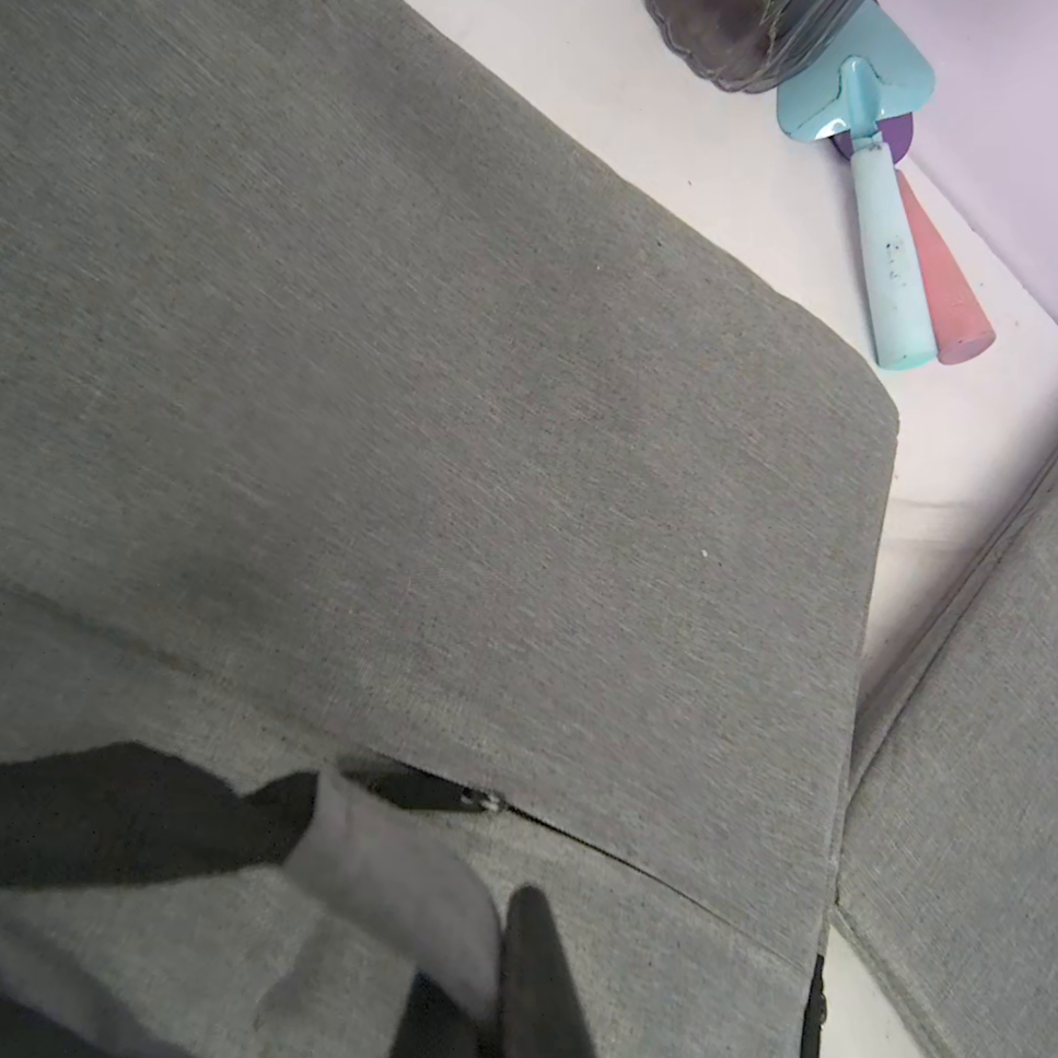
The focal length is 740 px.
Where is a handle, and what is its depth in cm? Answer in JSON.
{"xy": [902, 328], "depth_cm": 36.6}
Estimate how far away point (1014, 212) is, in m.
0.460
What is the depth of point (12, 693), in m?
0.164
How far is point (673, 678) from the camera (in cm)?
23.8
